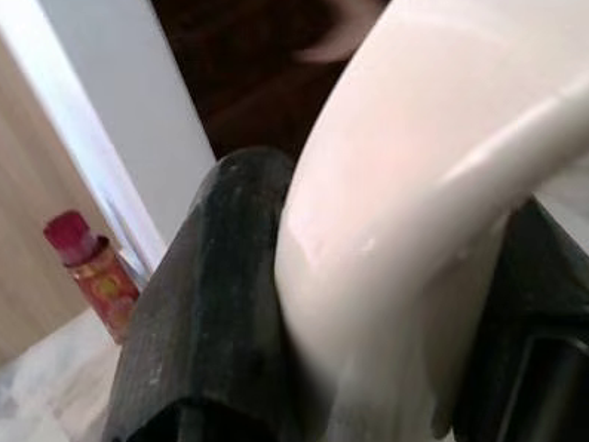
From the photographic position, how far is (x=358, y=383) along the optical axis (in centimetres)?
6.2

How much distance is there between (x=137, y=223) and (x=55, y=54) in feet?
1.117

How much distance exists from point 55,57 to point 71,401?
2.327ft

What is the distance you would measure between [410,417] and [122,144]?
0.891 meters

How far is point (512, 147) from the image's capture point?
6.4cm

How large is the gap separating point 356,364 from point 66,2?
2.848 ft

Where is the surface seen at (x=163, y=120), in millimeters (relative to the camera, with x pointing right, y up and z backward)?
(-203, 156, -927)

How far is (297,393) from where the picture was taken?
64mm

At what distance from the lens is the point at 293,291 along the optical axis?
6.1cm

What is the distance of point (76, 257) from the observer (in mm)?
1163

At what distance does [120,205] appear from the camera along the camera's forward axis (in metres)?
1.089

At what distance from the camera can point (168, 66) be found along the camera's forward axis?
90.5 centimetres

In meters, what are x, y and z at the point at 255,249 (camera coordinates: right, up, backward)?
(-0.004, -0.003, -0.066)

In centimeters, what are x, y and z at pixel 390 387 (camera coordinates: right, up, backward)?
(1.0, -1.7, -6.3)

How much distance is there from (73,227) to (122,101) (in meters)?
0.379

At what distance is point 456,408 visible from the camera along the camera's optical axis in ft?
0.233

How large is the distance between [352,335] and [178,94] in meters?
0.913

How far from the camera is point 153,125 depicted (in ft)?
3.022
